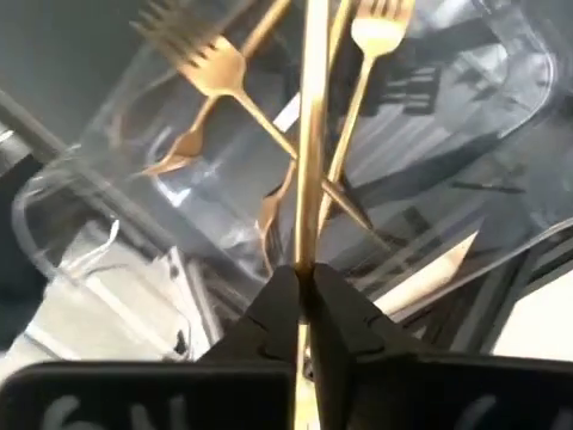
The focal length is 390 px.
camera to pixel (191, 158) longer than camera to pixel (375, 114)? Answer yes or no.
yes
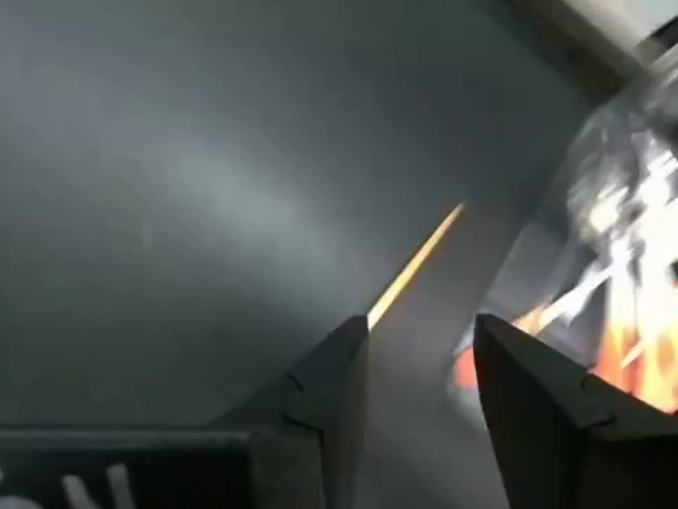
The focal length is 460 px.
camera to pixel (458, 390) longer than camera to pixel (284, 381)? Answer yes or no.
yes
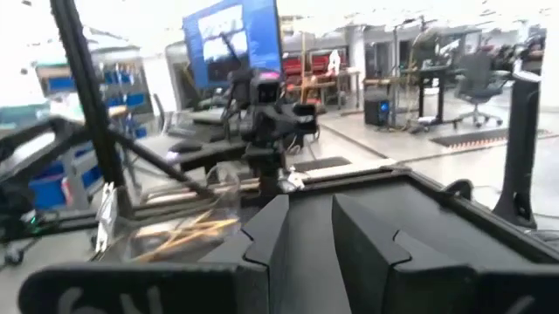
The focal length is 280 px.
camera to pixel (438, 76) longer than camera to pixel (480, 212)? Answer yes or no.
yes
